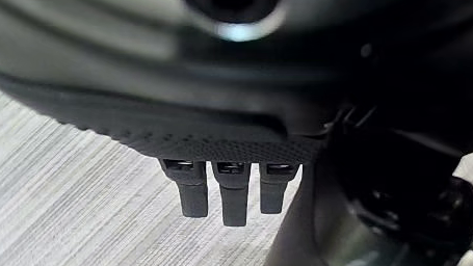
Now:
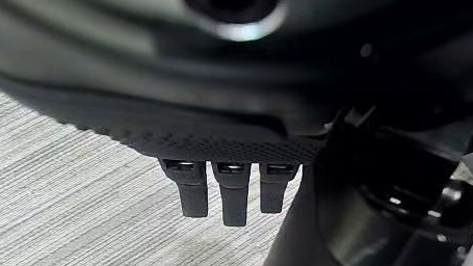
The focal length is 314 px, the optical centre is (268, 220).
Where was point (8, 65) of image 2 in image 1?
on the gripper
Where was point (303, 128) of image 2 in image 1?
on the gripper
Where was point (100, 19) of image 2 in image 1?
on the gripper
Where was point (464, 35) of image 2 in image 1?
on the gripper
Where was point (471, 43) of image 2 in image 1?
on the gripper
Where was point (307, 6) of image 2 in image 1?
on the gripper
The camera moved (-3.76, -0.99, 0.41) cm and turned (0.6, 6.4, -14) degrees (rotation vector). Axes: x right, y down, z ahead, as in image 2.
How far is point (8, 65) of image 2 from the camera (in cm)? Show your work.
In image 1: it moves with the camera, so can't triangulate
Estimated depth ~ 5.4 cm
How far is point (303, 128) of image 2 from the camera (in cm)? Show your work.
In image 1: it moves with the camera, so can't triangulate
Estimated depth ~ 6.7 cm
